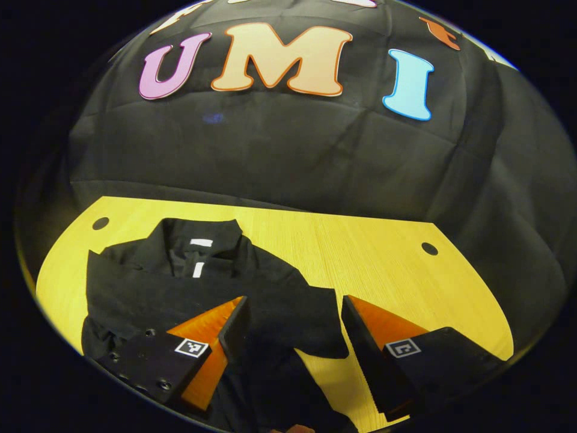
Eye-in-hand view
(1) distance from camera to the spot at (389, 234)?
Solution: 437 millimetres
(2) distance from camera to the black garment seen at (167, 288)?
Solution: 208 millimetres
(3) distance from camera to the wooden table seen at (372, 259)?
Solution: 353 millimetres
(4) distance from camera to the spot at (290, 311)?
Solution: 230 millimetres
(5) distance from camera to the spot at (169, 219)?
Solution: 316 millimetres
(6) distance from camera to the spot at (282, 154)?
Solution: 508 millimetres
